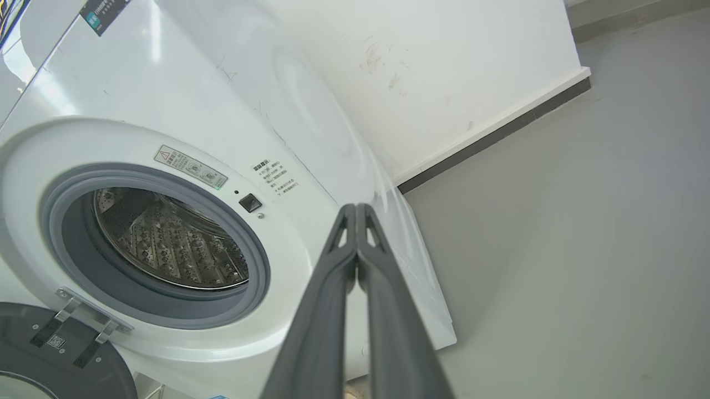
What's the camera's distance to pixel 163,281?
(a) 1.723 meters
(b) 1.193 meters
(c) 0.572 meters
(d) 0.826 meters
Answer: c
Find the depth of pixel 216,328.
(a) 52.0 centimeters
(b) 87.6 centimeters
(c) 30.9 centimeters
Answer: a
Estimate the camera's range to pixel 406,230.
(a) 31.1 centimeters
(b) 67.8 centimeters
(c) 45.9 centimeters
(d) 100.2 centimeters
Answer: b
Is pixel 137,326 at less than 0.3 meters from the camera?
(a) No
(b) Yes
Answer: a
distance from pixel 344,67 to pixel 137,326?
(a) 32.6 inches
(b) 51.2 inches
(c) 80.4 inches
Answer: a
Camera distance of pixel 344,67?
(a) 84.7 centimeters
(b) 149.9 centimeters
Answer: a
